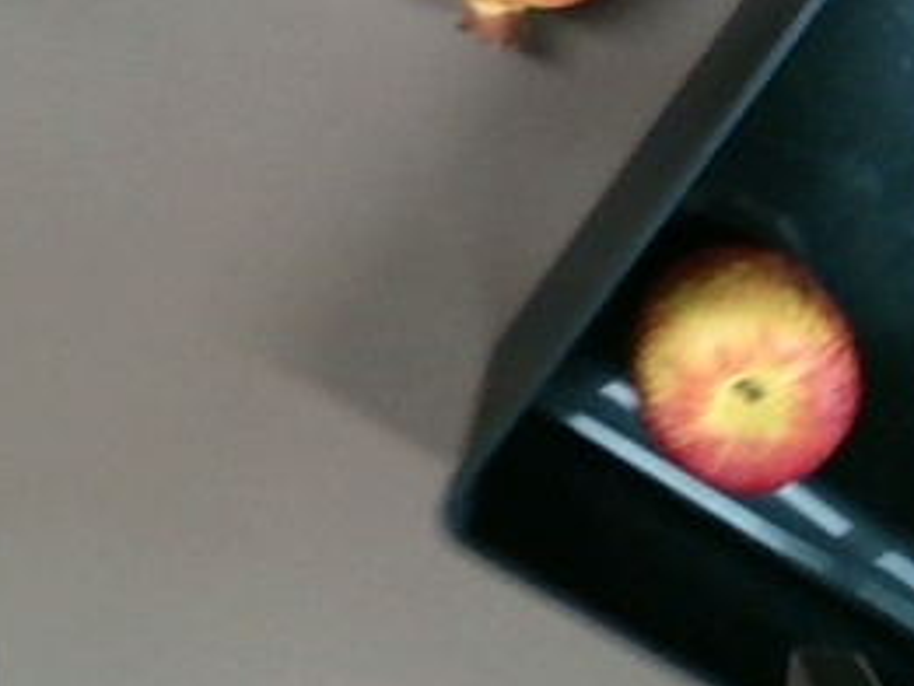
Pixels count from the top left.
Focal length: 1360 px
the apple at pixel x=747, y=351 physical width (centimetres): 7
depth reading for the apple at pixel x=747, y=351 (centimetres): 40
